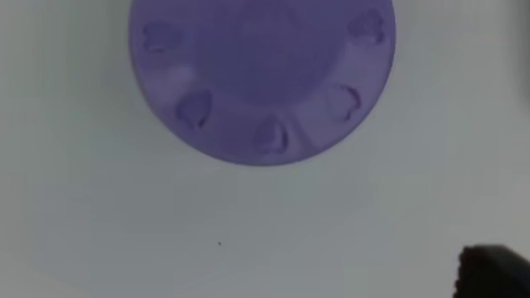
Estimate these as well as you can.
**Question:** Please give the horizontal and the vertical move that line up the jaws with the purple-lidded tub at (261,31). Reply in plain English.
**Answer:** 19 mm right and 2 mm up, then it's aligned.

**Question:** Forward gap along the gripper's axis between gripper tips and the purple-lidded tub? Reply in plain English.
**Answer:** 108 mm in the pointing direction.

